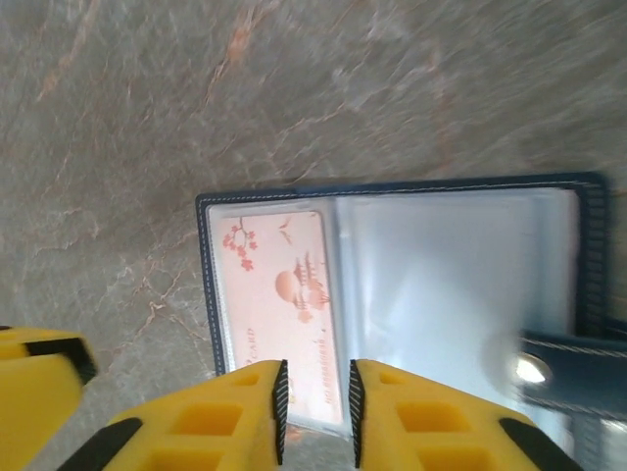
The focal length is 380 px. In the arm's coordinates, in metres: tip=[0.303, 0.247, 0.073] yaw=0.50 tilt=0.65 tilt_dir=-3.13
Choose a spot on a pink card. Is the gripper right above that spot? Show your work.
Pink card: pixel (279, 305)
Going straight down, the gripper lands at: (395, 315)
Error right in the picture ~ -0.049 m
Error up in the picture ~ -0.005 m, ignoring height (the point only appears above the landing spot because of the viewpoint)
Picture right, in the arm's axes = (cos(yaw), sin(yaw)) = (cos(0.50), sin(0.50)) = (0.878, 0.479)
Picture up, in the arm's axes = (-sin(yaw), cos(yaw)) = (-0.479, 0.878)
Move = error right * picture right + error up * picture up = -0.049 * (0.878, 0.479) + (-0.005) * (-0.479, 0.878) = (-0.041, -0.028) m
New position = tip + move = (0.303, 0.247) + (-0.041, -0.028) = (0.262, 0.219) m
Length of the move = sqrt((-0.041)**2 + (-0.028)**2) = 0.050 m
Lined up (within 0.02 m)? 0.050 >= 0.02, so no
